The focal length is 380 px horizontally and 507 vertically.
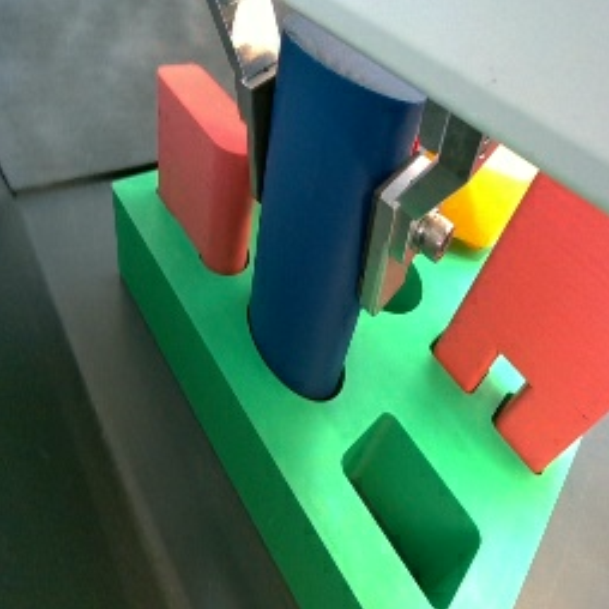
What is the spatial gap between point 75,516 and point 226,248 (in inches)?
4.34

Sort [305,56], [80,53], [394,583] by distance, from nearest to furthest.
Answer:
1. [305,56]
2. [394,583]
3. [80,53]

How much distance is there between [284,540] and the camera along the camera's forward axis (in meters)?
0.16

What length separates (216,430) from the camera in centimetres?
18.0

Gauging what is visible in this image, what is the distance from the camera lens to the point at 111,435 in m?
0.18

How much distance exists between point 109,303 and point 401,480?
7.11 inches

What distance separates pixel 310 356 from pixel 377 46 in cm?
9.9

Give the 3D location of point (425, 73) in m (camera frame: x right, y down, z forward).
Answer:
(0.022, -0.032, 0.070)

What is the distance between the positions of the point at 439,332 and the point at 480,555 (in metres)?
0.09

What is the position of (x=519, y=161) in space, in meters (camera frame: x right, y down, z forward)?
(0.136, -0.068, 0.239)

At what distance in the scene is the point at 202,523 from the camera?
0.17 m

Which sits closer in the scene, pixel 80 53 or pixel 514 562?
pixel 514 562

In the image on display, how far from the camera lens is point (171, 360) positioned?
203 millimetres

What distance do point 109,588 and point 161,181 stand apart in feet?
0.48

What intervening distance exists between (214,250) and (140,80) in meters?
0.18

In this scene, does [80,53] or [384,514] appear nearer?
[384,514]

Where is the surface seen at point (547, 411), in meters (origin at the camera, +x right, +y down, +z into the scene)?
(0.106, 0.035, 0.165)

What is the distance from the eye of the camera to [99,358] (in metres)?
0.20

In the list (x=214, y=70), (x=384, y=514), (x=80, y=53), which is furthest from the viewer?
(x=214, y=70)

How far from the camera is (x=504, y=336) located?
17.0 centimetres

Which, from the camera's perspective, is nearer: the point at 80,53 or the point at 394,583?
the point at 394,583

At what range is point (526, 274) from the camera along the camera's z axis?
0.16 metres

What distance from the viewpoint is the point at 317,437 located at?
0.15m
